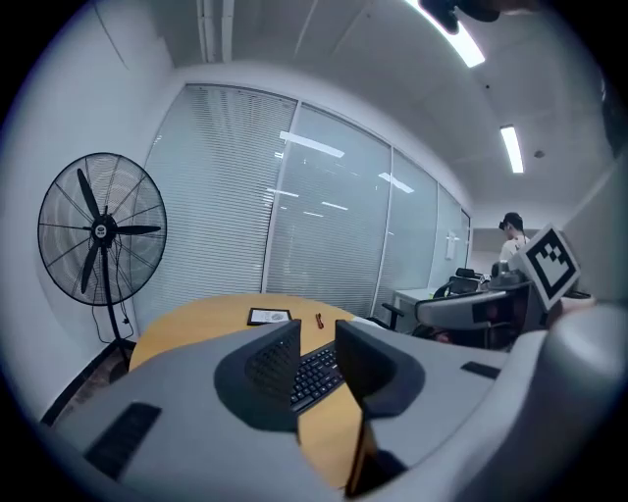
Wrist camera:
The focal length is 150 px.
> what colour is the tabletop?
the tabletop is a yellowish wood colour.
> The keyboard seen at (319, 373) closer than pixel (418, 242)?
Yes
> Say whether pixel (384, 131) is located less than 560 mm from the camera that shot this.
No
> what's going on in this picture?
an open gripper is over a wooden table with a keyboard on it, in an office with a big standing fan, glass walls with blinds and a person in the background.
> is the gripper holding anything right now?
no, the gripper's jaws are open and there's nothing held between them.
> Depth comparison between pixel (299, 184) and pixel (212, 309): which is farther?
Pixel (299, 184)
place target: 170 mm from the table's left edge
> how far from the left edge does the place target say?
the place target says 170 mm from the table's left edge.
> what is distance of pixel (310, 204) to the camera
Measure in mm. Roughly is fine.
1046 mm
